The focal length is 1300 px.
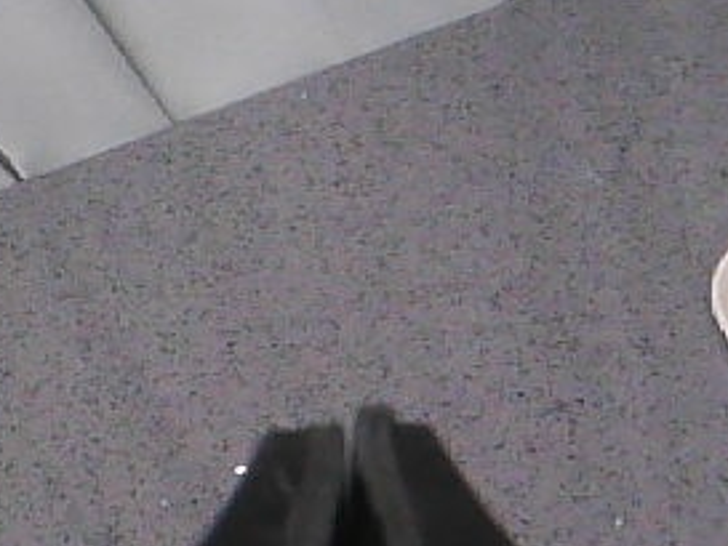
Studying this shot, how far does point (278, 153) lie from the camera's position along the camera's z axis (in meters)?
0.66

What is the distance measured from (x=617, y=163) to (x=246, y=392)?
0.20 meters

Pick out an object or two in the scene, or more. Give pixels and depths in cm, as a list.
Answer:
- grey table (28,430): 59.7 cm

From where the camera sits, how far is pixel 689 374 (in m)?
0.51

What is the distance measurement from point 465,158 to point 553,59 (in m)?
0.07

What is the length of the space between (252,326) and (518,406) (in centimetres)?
13.5

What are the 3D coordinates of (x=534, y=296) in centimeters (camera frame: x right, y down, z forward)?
(7.3, 1.0, 55.9)

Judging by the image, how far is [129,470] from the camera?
0.57 metres

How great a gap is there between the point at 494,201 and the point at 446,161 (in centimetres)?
3.8

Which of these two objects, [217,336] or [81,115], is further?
[81,115]

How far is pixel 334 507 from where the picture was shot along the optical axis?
0.11 metres

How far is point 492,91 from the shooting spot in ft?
2.10

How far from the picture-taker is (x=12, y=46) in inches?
24.69

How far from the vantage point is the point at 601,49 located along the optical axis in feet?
2.09

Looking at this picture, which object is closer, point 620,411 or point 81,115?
point 620,411

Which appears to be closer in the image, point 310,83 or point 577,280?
point 577,280

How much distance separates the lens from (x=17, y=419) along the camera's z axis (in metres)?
0.60

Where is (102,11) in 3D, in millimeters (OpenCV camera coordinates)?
(-132, -131, 651)
